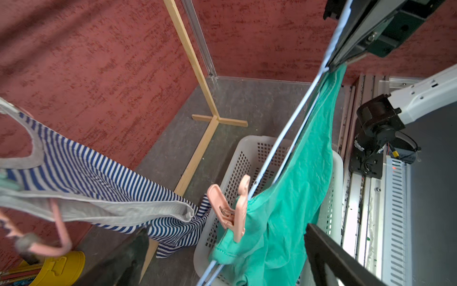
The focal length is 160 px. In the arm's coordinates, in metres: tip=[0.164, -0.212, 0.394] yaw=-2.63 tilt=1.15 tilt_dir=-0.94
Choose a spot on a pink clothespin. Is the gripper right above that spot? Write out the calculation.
Pink clothespin: pixel (232, 217)
Going straight down, the gripper lands at: (263, 260)
Gap right in the image: about -0.004 m
Gap up in the image: about 0.017 m
Image right, in the arm's axes = (cos(yaw), sin(yaw)) = (cos(-2.63), sin(-2.63)) = (-0.872, -0.490)
Image up, in the arm's axes = (-sin(yaw), cos(yaw)) = (0.490, -0.872)
Move = gap right * image right + gap up * image up = -0.004 * (-0.872, -0.490) + 0.017 * (0.490, -0.872) = (0.012, -0.013) m
New position = tip + move = (0.164, -0.212) + (0.012, -0.013) = (0.176, -0.225) m
Length of the move = sqrt(0.012^2 + (-0.013)^2) = 0.018 m
Lined up (within 0.02 m)? 0.018 < 0.02, so yes
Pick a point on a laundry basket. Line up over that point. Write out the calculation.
Laundry basket: pixel (254, 146)
Going straight down, the gripper lands at: (263, 260)
Gap right in the image: about 0.008 m, after correcting for the viewing angle (in raw pixels, the point is left of the landing spot)
Gap up in the image: about 0.274 m
Image right, in the arm's axes = (cos(yaw), sin(yaw)) = (cos(-2.63), sin(-2.63)) = (-0.872, -0.490)
Image up, in the arm's axes = (-sin(yaw), cos(yaw)) = (0.490, -0.872)
Move = gap right * image right + gap up * image up = 0.008 * (-0.872, -0.490) + 0.274 * (0.490, -0.872) = (0.127, -0.243) m
New position = tip + move = (0.164, -0.212) + (0.127, -0.243) = (0.291, -0.455) m
Length of the move = sqrt(0.127^2 + (-0.243)^2) = 0.274 m
Lined up already (within 0.02 m)? 0.274 >= 0.02, so no
